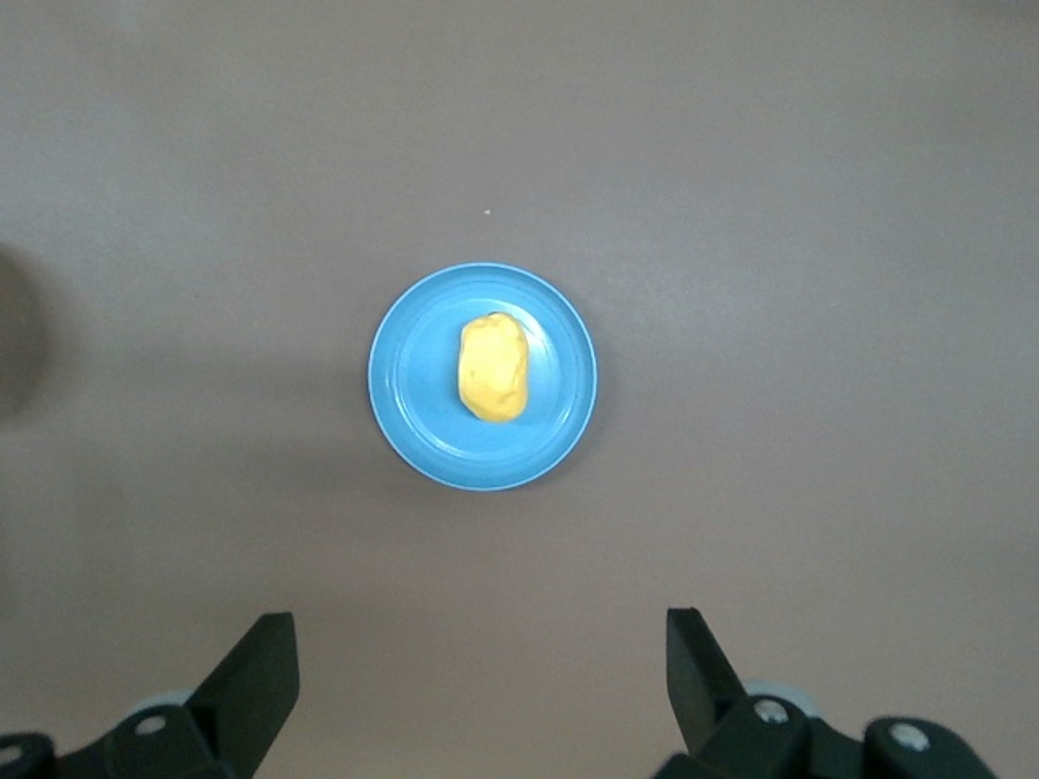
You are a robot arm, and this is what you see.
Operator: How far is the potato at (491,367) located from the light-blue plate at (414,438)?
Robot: Approximately 4.1 in.
